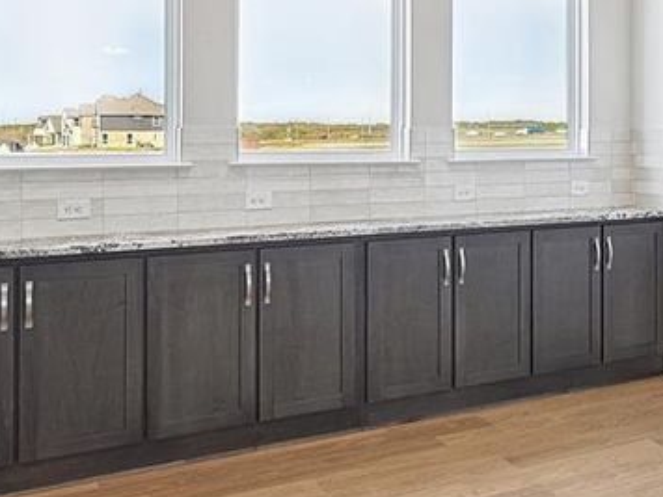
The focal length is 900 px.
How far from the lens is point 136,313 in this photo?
3.83 m

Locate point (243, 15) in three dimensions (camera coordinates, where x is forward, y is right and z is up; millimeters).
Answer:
(4387, -426, 1139)

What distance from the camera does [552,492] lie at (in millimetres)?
3504

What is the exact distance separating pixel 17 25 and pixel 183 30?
0.69 m

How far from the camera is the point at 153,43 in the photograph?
424cm

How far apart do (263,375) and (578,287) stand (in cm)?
171

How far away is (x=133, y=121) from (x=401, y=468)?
194cm

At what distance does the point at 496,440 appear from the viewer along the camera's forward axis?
13.5 feet

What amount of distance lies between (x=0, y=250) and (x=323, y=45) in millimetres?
1802

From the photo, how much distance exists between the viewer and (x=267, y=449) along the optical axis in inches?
163

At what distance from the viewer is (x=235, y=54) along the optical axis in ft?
14.1

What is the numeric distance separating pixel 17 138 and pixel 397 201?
71.1 inches

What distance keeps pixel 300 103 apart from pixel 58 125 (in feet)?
3.67

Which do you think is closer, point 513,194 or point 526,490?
point 526,490

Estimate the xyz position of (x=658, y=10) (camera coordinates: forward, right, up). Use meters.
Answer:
(4.79, 1.86, 1.35)

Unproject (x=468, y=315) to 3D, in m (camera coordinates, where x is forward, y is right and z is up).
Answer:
(4.45, 0.68, -0.32)

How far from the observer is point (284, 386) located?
4.12 m

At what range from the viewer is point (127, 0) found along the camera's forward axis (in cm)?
419

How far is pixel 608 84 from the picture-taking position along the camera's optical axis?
16.6ft

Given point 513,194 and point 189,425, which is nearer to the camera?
point 189,425
